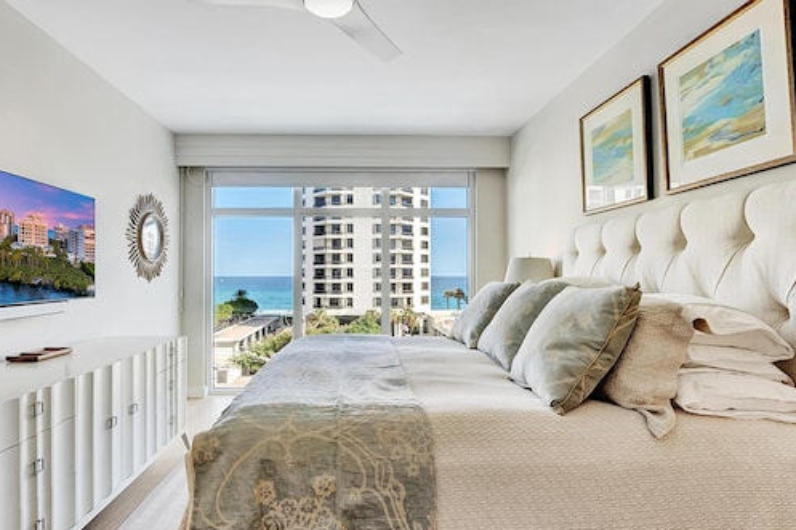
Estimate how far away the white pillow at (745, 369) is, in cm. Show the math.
Endpoints: (684, 364), (791, 379)
Physical size ≈ 30.8 cm
Size in the image = √((791 − 684)² + (379 − 364)²) = 108 px
Focal length ≈ 470 px
Depth = focal length × physical size ÷ size in the image = 470 × 30.8 ÷ 108 = 134.0 cm
